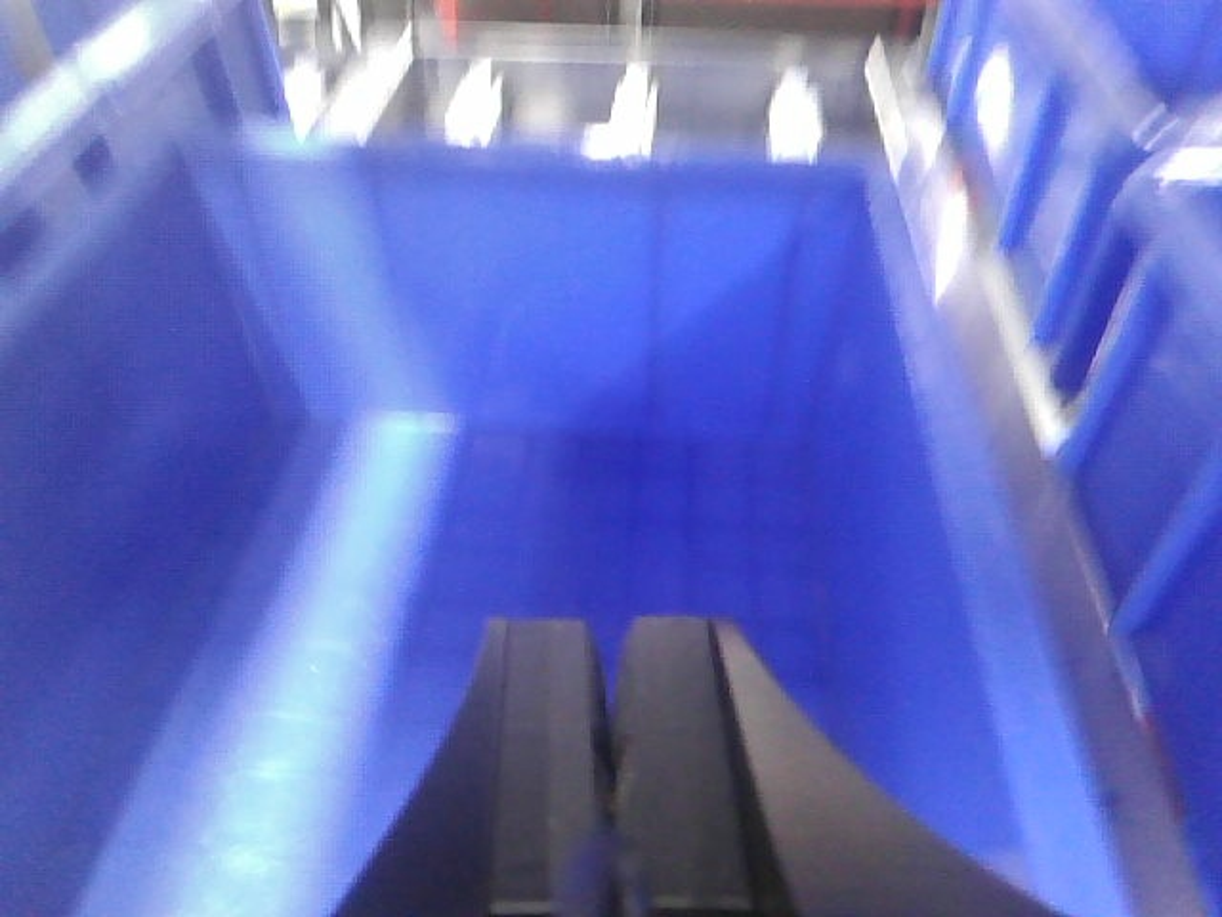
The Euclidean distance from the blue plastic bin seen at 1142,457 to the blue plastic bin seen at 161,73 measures 500 mm.
